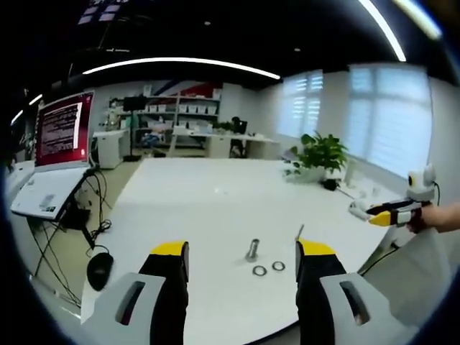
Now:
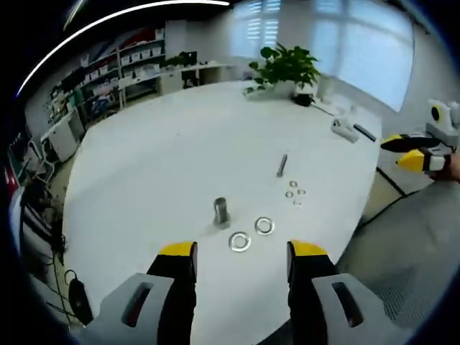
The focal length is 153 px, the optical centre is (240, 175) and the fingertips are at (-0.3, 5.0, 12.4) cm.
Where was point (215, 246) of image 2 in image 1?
[242, 272]
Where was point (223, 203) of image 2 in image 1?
[257, 243]
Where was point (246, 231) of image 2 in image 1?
[266, 266]
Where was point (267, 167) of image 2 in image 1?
[288, 231]
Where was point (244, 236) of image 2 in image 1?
[263, 269]
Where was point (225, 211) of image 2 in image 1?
[257, 248]
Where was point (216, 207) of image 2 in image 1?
[253, 243]
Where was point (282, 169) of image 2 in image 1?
[299, 233]
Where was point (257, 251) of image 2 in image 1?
[271, 280]
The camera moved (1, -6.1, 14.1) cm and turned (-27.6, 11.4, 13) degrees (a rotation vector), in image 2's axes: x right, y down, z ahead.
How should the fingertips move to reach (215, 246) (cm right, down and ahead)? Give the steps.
Match in image 1: (242, 272)
Lens distortion: too large to triangulate
Estimated depth ≈ 23.0 cm
Right of the camera ≈ -4.1 cm
Down from the camera ≈ 11.7 cm
From the fingertips = (right, down, depth) - fingertips = (-4.1, 11.7, 23.0) - (-0.3, 5.0, 12.4) = (-3.8, 6.7, 10.6) cm
Between the fingers? no
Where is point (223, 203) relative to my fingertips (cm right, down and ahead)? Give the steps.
Match in image 1: (257, 243)
Lens distortion: too large to triangulate
Estimated depth ≈ 21.6 cm
Right of the camera = (x - centre x) × depth / focal length = (223 - 240) × 21.6 / 153 = -2.4 cm
Down from the camera = (y - centre y) × depth / focal length = (203 - 175) × 21.6 / 153 = 4.0 cm
From the fingertips = (right, down, depth) - fingertips = (-2.4, 4.0, 21.6) - (-0.3, 5.0, 12.4) = (-2.1, -1.0, 9.2) cm
Between the fingers? no
